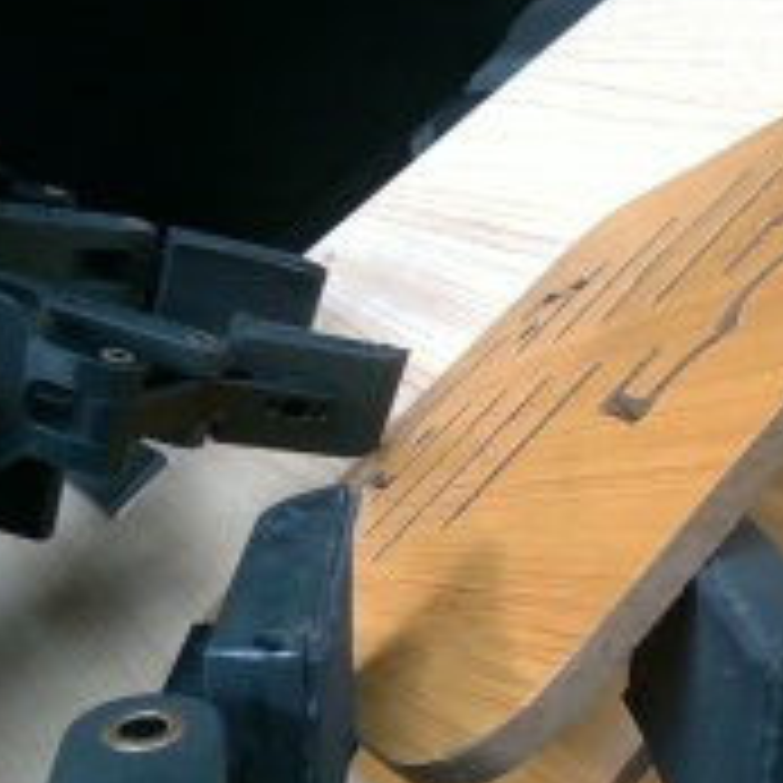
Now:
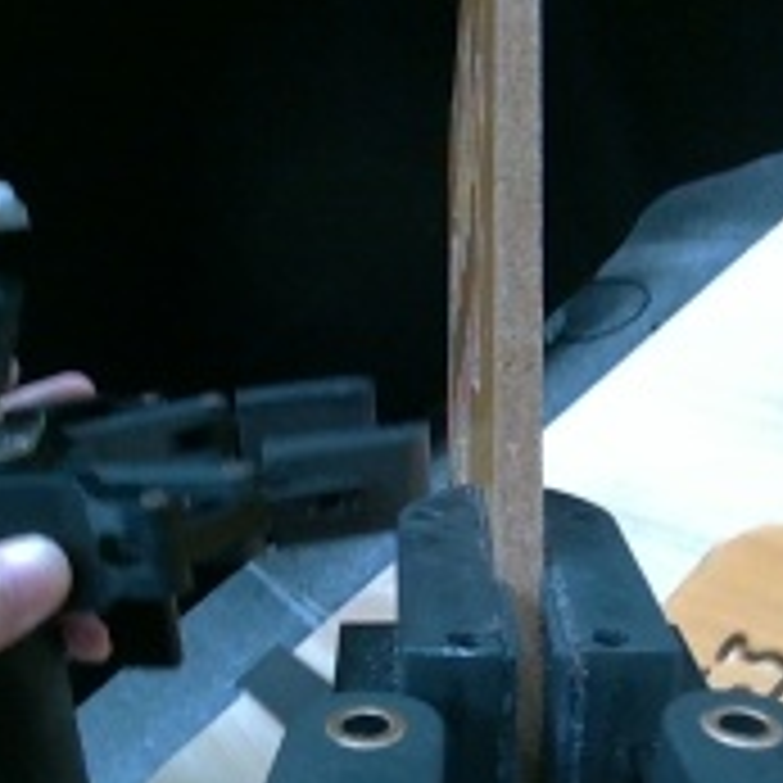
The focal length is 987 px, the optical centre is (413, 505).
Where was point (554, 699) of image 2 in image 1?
on the gripper
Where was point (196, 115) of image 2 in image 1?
out of view
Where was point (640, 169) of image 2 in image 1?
out of view
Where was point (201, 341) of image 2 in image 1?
[26, 131]
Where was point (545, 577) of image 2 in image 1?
moved
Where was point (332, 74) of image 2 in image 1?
out of view
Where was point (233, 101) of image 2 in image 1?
out of view
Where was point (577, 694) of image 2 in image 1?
on the gripper
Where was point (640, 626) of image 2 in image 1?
on the gripper
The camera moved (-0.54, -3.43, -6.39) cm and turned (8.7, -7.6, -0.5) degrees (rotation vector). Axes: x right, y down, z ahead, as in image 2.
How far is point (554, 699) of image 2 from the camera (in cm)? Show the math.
In image 1: it moves with the camera, so can't triangulate
Estimated depth ~ 8.1 cm
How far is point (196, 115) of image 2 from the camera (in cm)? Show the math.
In image 1: out of view, so can't triangulate
Estimated depth ~ 109.8 cm
